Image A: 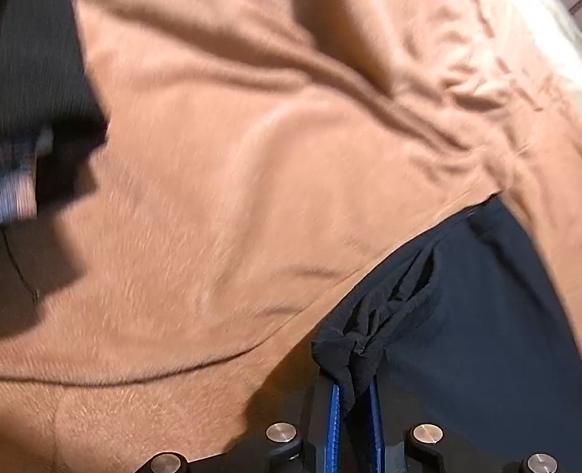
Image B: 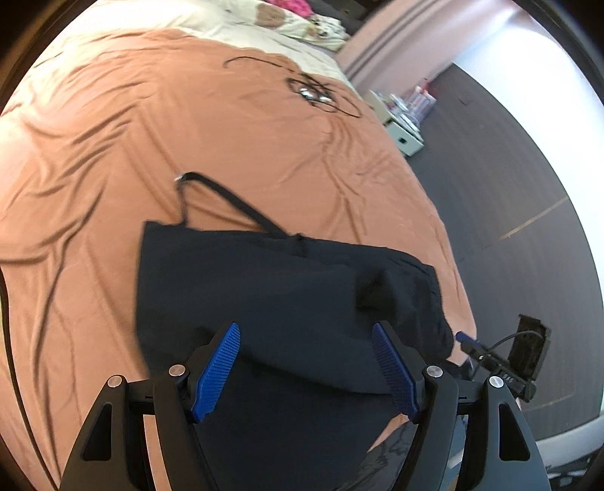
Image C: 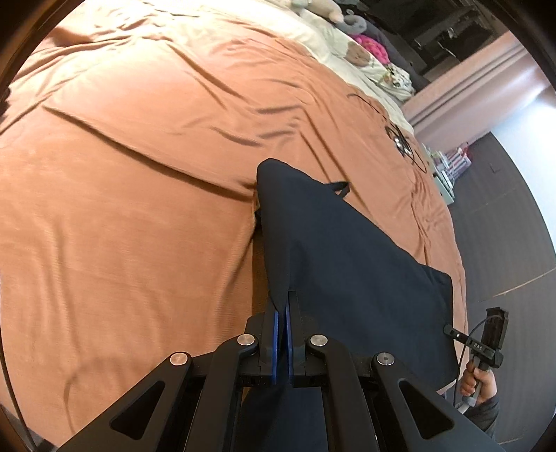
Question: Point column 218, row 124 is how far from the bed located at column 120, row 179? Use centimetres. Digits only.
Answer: 14.7

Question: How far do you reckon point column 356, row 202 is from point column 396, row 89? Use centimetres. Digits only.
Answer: 144.0

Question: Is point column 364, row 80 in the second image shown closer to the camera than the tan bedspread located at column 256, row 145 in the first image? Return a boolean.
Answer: False

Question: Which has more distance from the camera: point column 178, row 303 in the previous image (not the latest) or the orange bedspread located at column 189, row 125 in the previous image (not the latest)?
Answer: orange bedspread located at column 189, row 125 in the previous image (not the latest)

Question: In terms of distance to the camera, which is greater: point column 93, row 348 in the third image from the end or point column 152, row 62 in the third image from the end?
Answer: point column 152, row 62 in the third image from the end

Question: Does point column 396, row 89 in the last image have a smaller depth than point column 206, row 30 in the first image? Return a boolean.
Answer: False

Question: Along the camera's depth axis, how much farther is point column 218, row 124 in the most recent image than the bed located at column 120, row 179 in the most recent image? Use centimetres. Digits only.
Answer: 9.8

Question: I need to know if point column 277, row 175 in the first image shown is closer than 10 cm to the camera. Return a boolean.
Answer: False

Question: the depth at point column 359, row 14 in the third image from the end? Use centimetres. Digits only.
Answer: 22.1

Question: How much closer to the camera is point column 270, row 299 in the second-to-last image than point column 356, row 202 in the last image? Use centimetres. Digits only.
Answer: 14.5

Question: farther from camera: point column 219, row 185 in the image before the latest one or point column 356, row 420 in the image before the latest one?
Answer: point column 219, row 185 in the image before the latest one

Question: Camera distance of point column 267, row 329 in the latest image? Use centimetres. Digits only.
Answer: 8.5

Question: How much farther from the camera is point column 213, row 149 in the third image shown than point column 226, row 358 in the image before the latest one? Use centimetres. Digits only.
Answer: 14.3

